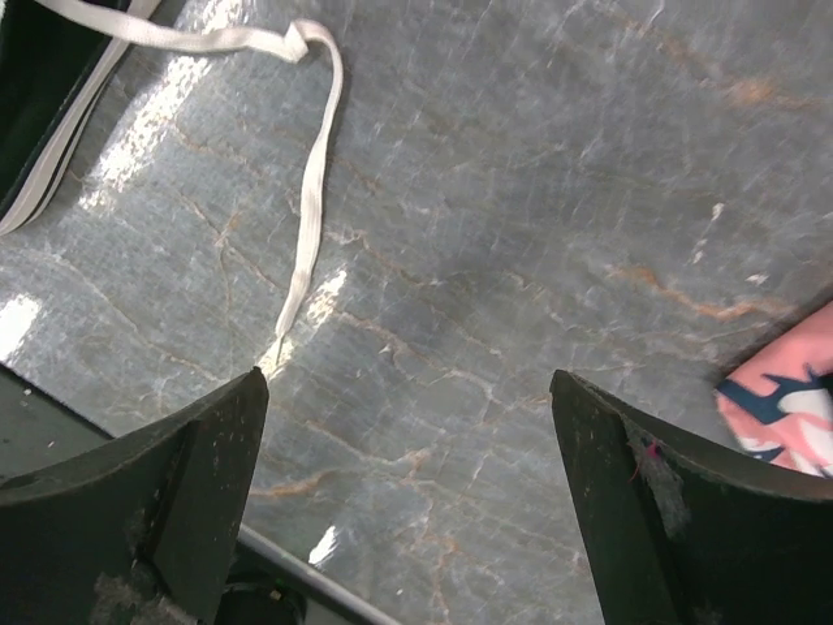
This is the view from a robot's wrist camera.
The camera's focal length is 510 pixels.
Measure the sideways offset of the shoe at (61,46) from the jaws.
left 0.134 metres
